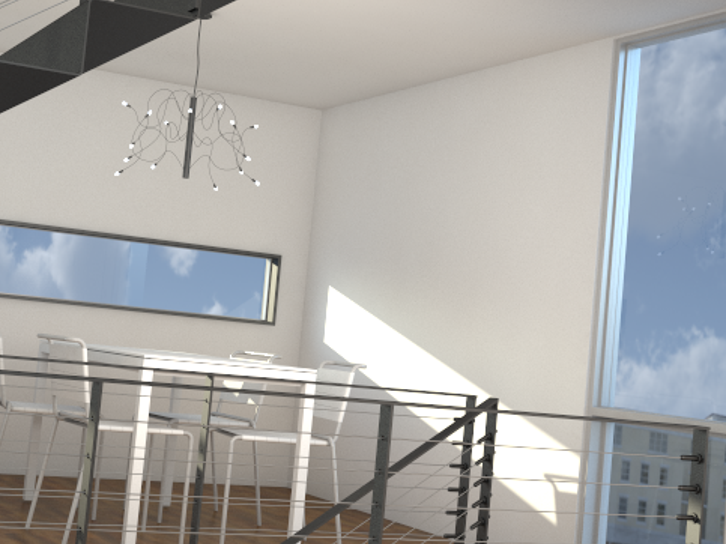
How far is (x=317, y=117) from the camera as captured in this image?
7795mm

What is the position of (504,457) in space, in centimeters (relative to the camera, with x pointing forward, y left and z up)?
(589, -61, -81)

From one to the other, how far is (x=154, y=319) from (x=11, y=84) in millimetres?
4461

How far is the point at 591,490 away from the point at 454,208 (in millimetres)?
1626

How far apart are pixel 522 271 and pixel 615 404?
0.80m

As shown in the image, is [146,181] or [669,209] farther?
[146,181]

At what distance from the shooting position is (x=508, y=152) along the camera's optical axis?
20.0ft

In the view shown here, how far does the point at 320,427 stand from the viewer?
7392mm

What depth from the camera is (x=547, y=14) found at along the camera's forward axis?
5273 millimetres

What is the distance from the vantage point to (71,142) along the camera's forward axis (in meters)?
7.06

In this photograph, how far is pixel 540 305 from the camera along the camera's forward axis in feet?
19.0

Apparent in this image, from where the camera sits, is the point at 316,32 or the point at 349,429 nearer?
the point at 316,32

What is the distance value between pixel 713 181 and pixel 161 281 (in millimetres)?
3400

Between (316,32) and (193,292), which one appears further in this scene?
(193,292)

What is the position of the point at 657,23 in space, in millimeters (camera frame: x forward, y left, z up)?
(5282, -1146, 973)

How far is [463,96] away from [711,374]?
210 centimetres

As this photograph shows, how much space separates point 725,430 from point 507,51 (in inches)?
79.6

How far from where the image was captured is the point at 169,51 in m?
6.53

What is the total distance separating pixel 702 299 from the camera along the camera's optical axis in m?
5.04

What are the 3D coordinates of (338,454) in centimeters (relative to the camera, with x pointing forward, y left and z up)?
(718, 13, -98)

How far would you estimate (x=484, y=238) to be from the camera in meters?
6.20

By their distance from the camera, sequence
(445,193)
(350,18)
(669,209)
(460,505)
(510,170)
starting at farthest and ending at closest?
1. (445,193)
2. (510,170)
3. (350,18)
4. (669,209)
5. (460,505)

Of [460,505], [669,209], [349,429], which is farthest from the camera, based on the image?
[349,429]
